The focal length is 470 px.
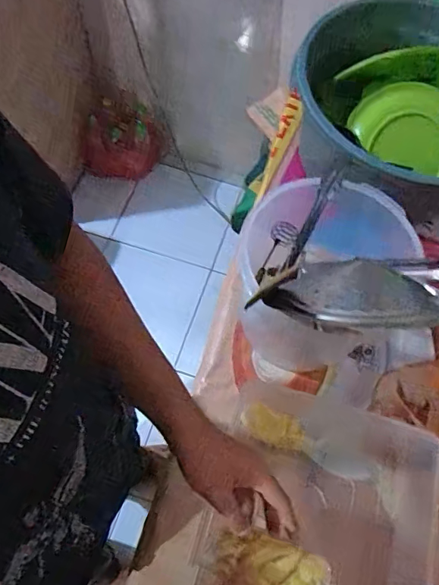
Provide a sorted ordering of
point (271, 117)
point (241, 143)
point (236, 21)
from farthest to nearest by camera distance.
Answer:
point (241, 143) → point (236, 21) → point (271, 117)

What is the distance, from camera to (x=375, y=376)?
2.542 feet

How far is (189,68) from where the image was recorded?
160.0cm

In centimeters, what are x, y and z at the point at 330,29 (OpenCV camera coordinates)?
(23.9, -56.3, 102.0)

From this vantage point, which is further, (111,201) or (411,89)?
(111,201)

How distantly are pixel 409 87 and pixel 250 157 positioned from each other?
3.050 ft

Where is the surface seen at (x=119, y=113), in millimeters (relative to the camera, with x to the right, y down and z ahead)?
(-355, -635, 1686)

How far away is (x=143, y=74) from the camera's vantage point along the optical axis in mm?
1614

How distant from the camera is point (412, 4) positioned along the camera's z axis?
88.4 centimetres

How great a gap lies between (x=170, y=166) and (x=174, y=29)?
497 millimetres

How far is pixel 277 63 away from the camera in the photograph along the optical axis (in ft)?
4.786

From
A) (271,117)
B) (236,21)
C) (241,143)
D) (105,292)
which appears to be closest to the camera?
(105,292)

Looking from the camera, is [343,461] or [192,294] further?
[192,294]

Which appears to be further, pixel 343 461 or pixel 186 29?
pixel 186 29

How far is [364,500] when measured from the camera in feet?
2.311

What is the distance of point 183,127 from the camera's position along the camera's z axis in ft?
5.824

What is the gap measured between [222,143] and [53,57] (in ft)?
2.035

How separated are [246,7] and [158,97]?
1.586 feet

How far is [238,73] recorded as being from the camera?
5.055 ft

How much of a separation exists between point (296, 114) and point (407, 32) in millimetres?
259

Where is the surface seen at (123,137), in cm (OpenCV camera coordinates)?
(-35.2, -56.6, 173.5)

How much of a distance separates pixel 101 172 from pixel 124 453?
1066 mm

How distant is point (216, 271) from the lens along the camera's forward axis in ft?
5.658
